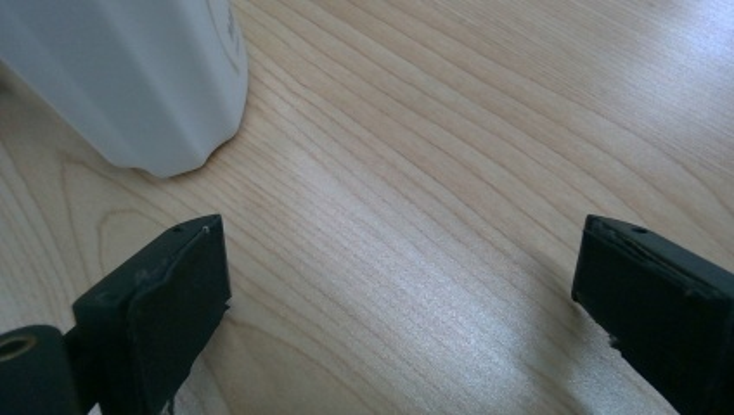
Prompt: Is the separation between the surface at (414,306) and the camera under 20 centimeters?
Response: Yes.

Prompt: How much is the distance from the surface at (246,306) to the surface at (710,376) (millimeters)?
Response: 95 millimeters.

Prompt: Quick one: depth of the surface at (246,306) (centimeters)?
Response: 10.1 centimeters.

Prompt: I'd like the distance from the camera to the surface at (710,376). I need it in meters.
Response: 0.057 meters.

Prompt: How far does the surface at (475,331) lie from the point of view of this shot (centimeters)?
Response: 9.8 centimeters.

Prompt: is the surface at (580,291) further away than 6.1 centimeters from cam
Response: Yes.

